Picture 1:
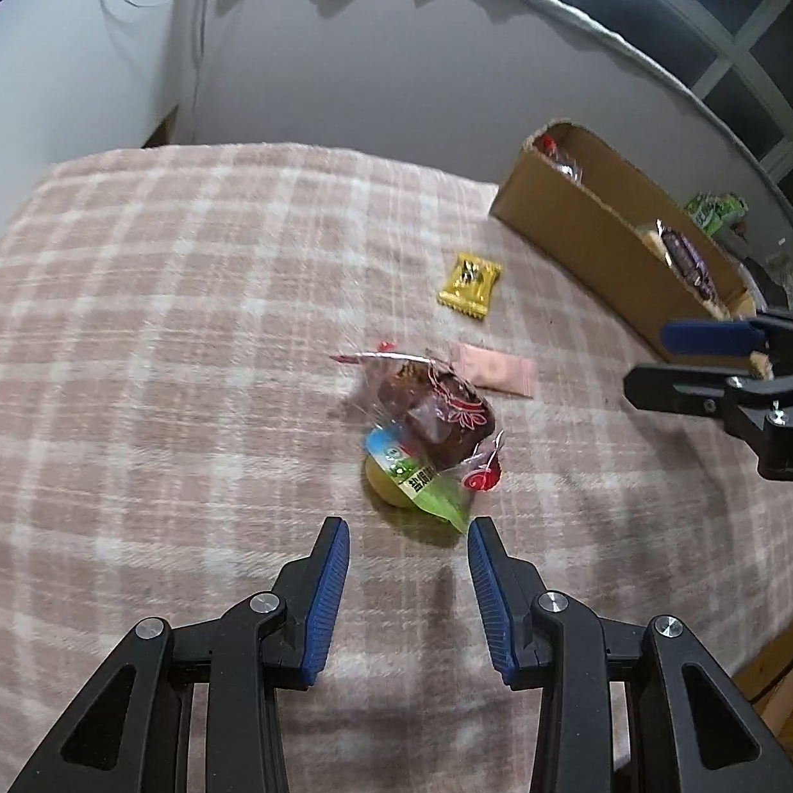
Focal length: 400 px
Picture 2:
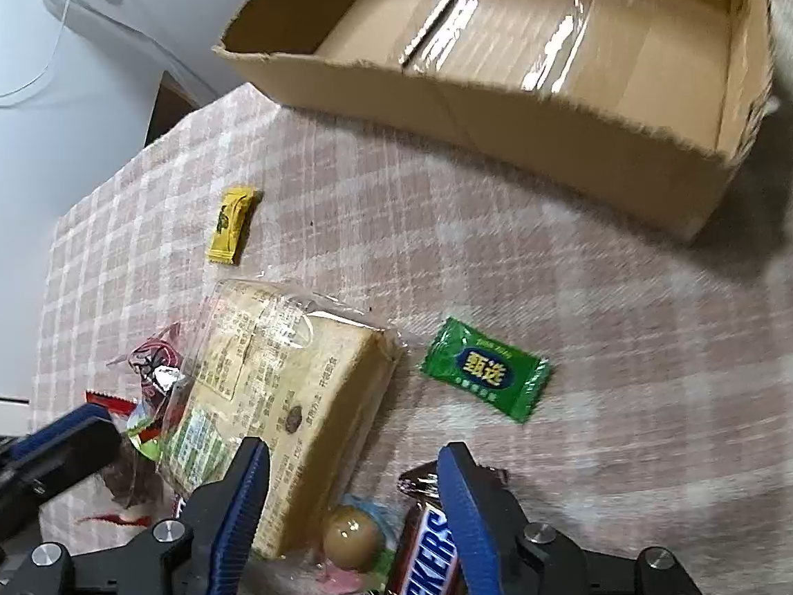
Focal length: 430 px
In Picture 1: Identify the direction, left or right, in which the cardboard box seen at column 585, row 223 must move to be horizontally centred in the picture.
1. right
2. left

2

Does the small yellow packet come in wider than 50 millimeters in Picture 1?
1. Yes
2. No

2

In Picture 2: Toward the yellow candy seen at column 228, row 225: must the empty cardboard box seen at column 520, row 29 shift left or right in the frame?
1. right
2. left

2

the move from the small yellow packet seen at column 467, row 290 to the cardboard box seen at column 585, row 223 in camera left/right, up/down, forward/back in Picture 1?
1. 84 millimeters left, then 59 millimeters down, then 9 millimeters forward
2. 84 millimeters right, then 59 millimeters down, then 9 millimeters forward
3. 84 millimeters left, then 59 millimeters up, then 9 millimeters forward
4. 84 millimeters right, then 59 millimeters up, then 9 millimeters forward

4

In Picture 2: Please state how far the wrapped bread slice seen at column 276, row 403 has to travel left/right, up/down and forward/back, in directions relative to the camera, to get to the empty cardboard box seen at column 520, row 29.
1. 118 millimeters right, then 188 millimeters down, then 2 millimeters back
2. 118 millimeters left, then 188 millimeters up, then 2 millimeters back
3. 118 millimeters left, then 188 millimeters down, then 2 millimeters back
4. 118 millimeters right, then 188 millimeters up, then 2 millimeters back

4

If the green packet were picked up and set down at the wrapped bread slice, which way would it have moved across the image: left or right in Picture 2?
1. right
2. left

2

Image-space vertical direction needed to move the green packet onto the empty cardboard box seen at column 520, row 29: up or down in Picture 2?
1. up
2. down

1

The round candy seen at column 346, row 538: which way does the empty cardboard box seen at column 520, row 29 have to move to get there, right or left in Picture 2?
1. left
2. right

1

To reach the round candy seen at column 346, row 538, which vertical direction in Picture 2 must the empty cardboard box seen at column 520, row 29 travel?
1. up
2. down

2

